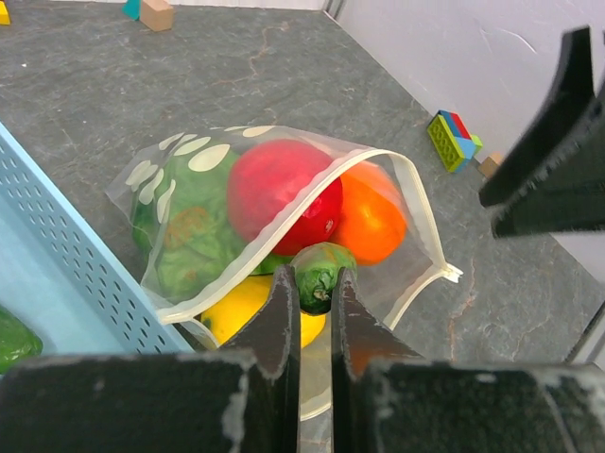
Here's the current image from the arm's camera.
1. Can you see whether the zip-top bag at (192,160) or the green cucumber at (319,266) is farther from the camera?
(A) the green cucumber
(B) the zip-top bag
(B) the zip-top bag
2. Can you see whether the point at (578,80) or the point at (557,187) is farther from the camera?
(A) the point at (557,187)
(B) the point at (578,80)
(B) the point at (578,80)
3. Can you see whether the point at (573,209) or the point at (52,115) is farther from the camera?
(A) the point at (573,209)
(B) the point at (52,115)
(B) the point at (52,115)
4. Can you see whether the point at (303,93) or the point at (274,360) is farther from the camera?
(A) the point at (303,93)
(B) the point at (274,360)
(A) the point at (303,93)
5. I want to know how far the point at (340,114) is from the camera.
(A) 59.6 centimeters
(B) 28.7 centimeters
(A) 59.6 centimeters
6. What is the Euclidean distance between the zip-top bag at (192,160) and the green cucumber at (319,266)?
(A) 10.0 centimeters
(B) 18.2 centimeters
(B) 18.2 centimeters
